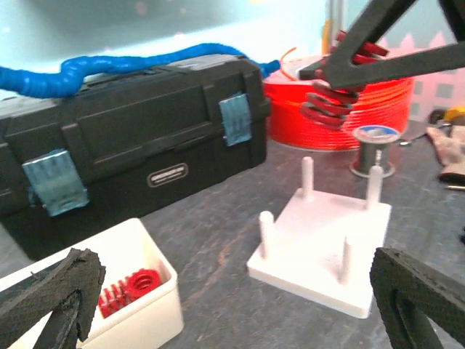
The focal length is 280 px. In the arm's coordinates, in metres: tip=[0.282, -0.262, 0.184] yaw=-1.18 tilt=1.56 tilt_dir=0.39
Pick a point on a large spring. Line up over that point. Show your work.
Large spring: at (328, 107)
Spot straight below the gripper: below the picture
Error right in the picture ≈ 0.060 m
Error up in the picture ≈ 0.105 m
Picture right, in the arm's axes = (cos(yaw), sin(yaw)) = (cos(-1.18), sin(-1.18)) = (0.381, -0.925)
Picture up, in the arm's axes = (-sin(yaw), cos(yaw)) = (0.925, 0.381)
Move = error right × picture right + error up × picture up = 0.060 × (0.381, -0.925) + 0.105 × (0.925, 0.381) = (0.120, -0.015) m
Target = tip + move = (0.282, -0.262) + (0.120, -0.015) = (0.402, -0.277) m
Distance to move = √(0.120² + (-0.015)²) = 0.121 m
Lined up already (within 0.02 m)? 0.121 ≥ 0.02, so no
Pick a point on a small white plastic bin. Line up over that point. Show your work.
Small white plastic bin: at (149, 321)
Spot straight below the gripper: below the picture
Error right in the picture ≈ -0.091 m
Error up in the picture ≈ 0.080 m
Picture right, in the arm's axes = (cos(yaw), sin(yaw)) = (cos(-1.18), sin(-1.18)) = (0.381, -0.925)
Picture up, in the arm's axes = (-sin(yaw), cos(yaw)) = (0.925, 0.381)
Move = error right × picture right + error up × picture up = -0.091 × (0.381, -0.925) + 0.080 × (0.925, 0.381) = (0.039, 0.115) m
Target = tip + move = (0.282, -0.262) + (0.039, 0.115) = (0.321, -0.147) m
Distance to move = √(0.039² + 0.115²) = 0.121 m
Lined up already (within 0.02 m)? 0.121 ≥ 0.02, so no
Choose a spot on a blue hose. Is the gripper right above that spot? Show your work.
Blue hose: at (63, 83)
Spot straight below the gripper: below the picture
Error right in the picture ≈ -0.210 m
Error up in the picture ≈ 0.286 m
Picture right, in the arm's axes = (cos(yaw), sin(yaw)) = (cos(-1.18), sin(-1.18)) = (0.381, -0.925)
Picture up, in the arm's axes = (-sin(yaw), cos(yaw)) = (0.925, 0.381)
Move = error right × picture right + error up × picture up = -0.210 × (0.381, -0.925) + 0.286 × (0.925, 0.381) = (0.185, 0.303) m
Target = tip + move = (0.282, -0.262) + (0.185, 0.303) = (0.467, 0.041) m
Distance to move = √(0.185² + 0.303²) = 0.355 m
Lined up (within 0.02 m)? 0.355 ≥ 0.02, so no
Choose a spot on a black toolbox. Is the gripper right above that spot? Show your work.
Black toolbox: at (92, 160)
Spot straight below the gripper: below the picture
Error right in the picture ≈ -0.187 m
Error up in the picture ≈ 0.246 m
Picture right, in the arm's axes = (cos(yaw), sin(yaw)) = (cos(-1.18), sin(-1.18)) = (0.381, -0.925)
Picture up, in the arm's axes = (-sin(yaw), cos(yaw)) = (0.925, 0.381)
Move = error right × picture right + error up × picture up = -0.187 × (0.381, -0.925) + 0.246 × (0.925, 0.381) = (0.156, 0.267) m
Target = tip + move = (0.282, -0.262) + (0.156, 0.267) = (0.438, 0.005) m
Distance to move = √(0.156² + 0.267²) = 0.309 m
Lined up (within 0.02 m)? 0.309 ≥ 0.02, so no
